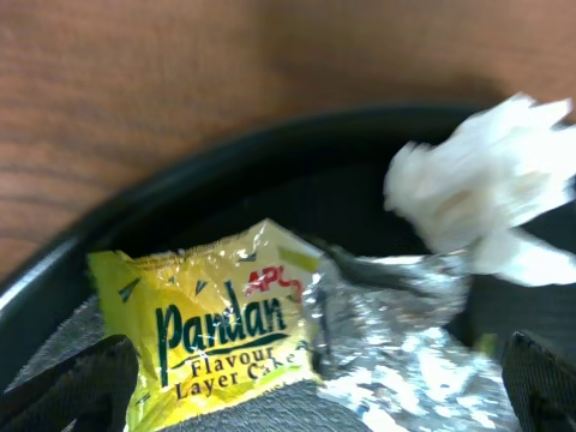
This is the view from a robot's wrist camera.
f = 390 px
Question: Would the test x < width / 2 evaluate to true for the silver foil at x=415, y=383?
Answer: No.

Question: To keep a napkin apart from the silver foil at x=415, y=383, which side of the photo, right or left, should it be placed on?
Answer: Left.

